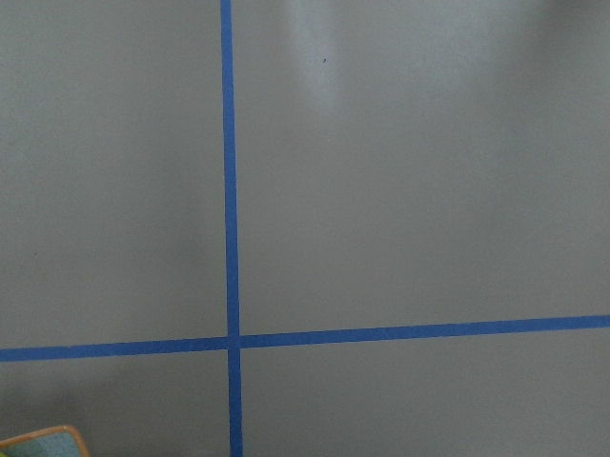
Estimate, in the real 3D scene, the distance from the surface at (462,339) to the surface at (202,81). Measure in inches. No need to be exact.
12 in.
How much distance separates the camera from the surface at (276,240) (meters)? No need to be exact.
0.37 m.
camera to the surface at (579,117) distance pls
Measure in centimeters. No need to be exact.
41 cm.
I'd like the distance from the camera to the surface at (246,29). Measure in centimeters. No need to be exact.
40 cm.
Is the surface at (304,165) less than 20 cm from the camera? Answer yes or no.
No.
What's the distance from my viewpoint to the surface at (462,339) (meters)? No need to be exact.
0.37 m.
